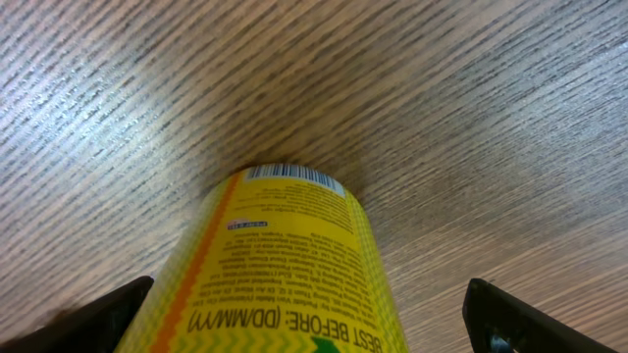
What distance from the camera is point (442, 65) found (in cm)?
9.0

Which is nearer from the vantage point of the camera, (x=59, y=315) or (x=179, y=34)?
(x=179, y=34)

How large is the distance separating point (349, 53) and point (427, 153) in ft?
0.134

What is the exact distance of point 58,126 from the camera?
0.296 ft

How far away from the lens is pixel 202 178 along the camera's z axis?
101 mm

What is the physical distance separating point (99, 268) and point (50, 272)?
0.69 inches

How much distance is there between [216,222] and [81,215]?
0.059 m

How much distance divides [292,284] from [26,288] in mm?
120

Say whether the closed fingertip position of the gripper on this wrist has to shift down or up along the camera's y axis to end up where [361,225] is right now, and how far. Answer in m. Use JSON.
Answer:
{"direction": "up", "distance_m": 0.021}

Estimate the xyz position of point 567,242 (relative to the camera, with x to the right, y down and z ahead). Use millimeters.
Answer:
(102, 27, 125)

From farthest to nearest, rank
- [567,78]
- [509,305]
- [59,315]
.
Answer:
1. [59,315]
2. [567,78]
3. [509,305]

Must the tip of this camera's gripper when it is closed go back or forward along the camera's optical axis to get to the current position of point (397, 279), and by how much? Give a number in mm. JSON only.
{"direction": "forward", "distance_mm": 34}

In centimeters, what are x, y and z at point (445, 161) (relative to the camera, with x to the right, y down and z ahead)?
(4.4, -0.5, 10.4)

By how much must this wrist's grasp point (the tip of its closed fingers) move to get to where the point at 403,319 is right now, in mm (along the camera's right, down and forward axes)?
(42, 29, 46)

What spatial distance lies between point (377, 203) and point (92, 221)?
0.317ft

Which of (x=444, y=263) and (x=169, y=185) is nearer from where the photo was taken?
(x=169, y=185)

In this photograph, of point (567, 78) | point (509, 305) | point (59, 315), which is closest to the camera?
point (509, 305)

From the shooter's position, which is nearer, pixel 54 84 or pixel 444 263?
pixel 54 84

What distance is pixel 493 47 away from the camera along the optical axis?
0.289 feet

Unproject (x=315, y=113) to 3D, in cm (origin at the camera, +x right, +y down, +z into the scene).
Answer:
(0.1, -1.8, 9.4)

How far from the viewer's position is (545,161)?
0.107 meters

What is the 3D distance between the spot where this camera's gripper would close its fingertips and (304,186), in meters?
0.032

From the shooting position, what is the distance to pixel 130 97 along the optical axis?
0.088 meters

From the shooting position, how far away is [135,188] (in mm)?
101

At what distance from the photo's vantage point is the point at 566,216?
119 millimetres

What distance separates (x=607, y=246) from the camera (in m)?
0.128

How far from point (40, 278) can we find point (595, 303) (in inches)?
9.17
